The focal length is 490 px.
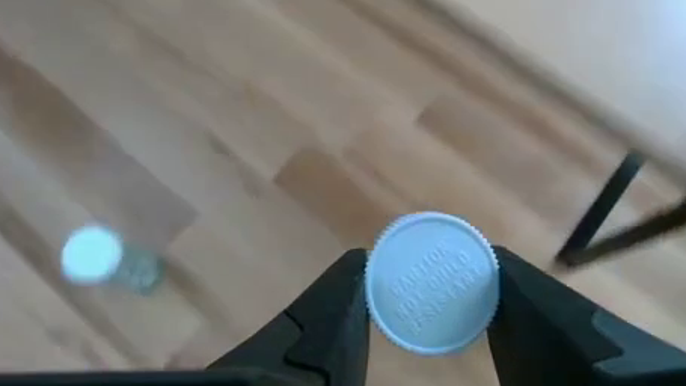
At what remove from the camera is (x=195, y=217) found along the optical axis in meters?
0.313

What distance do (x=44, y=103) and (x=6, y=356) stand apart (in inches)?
6.33

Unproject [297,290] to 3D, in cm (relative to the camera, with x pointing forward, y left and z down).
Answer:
(29.8, 2.6, 5.8)

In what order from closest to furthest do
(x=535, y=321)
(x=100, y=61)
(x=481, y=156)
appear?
(x=535, y=321)
(x=481, y=156)
(x=100, y=61)

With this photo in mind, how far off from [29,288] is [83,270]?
0.088 m

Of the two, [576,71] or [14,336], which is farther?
[14,336]

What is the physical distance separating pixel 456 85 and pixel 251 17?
156 millimetres

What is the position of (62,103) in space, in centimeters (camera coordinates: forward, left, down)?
(34.1, 18.7, -6.0)

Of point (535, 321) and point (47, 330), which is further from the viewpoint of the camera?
point (47, 330)

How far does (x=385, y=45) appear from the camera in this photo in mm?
347

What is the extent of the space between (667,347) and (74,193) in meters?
0.336

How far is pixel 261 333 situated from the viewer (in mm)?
70

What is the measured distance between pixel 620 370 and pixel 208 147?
0.302 m

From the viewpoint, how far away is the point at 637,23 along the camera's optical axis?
0.567ft

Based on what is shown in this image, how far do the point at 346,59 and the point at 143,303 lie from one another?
20.4cm

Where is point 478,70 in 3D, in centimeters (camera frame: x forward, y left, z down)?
(33.9, -9.7, -8.8)

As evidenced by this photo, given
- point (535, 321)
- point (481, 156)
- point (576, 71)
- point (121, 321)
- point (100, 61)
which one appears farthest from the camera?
point (100, 61)

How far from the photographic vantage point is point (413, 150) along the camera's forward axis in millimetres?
322

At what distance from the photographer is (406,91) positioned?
1.100 ft

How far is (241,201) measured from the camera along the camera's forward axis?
31.5 cm

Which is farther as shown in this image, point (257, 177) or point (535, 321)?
point (257, 177)

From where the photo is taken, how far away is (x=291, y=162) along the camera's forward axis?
0.322 m

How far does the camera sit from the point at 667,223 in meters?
0.177
